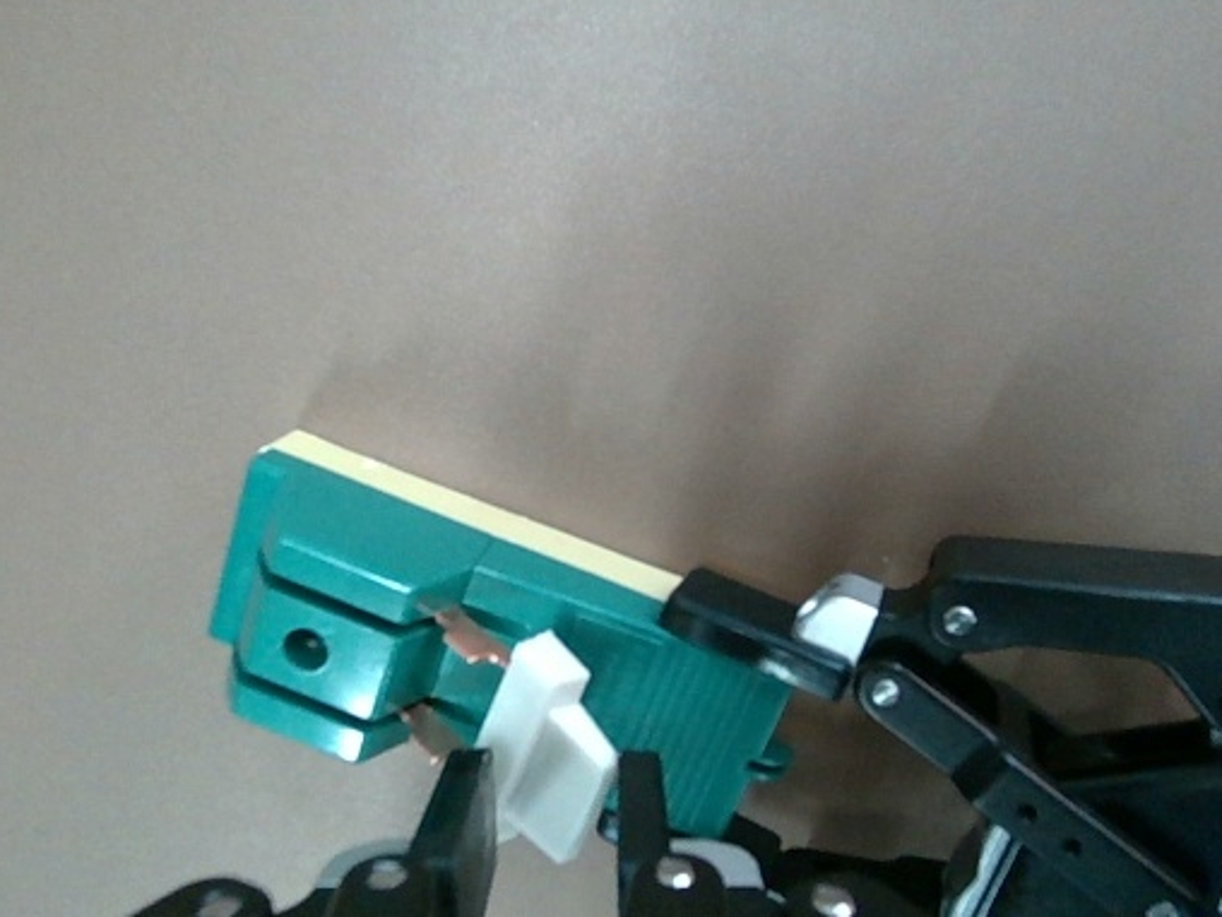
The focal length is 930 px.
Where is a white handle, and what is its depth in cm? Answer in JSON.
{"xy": [552, 744], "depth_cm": 16.2}
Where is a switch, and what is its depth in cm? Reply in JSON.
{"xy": [388, 583], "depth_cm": 16.4}
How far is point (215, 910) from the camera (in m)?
0.109
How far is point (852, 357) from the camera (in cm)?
18.9
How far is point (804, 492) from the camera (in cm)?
19.8
